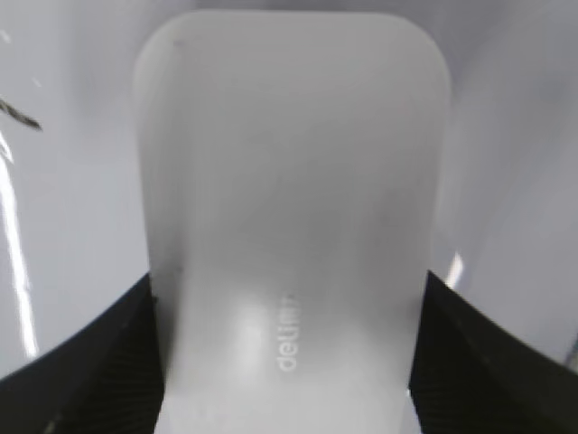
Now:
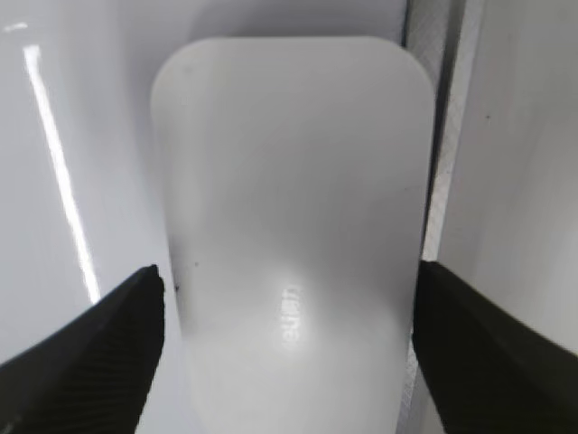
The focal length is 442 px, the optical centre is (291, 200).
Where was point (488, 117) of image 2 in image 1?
out of view
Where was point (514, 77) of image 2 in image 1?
out of view
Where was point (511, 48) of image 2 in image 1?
out of view
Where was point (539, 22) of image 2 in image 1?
out of view
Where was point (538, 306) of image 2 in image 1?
out of view
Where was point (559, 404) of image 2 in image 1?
on the gripper
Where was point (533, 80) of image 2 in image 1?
out of view
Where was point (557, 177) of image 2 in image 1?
out of view
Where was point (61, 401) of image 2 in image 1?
on the gripper
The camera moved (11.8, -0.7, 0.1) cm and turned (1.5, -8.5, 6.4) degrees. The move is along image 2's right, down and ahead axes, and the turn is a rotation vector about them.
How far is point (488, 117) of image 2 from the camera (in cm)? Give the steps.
In image 1: out of view, so can't triangulate
Estimated depth: about 14.1 cm
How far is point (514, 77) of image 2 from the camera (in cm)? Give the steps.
In image 1: out of view, so can't triangulate
Estimated depth: about 13.5 cm
